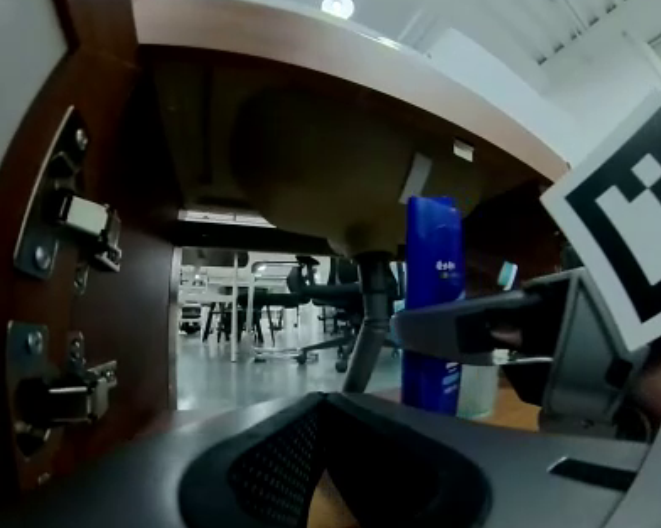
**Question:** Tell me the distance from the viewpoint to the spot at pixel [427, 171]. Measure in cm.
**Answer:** 28.2

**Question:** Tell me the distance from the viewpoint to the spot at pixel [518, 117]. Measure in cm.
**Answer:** 222.6

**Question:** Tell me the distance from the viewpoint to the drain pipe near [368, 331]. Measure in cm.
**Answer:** 32.3

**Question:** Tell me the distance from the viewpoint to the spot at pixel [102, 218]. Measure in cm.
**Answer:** 8.8

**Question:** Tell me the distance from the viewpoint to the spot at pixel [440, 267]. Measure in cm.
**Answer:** 16.8

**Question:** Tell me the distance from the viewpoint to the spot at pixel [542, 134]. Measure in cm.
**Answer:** 201.3

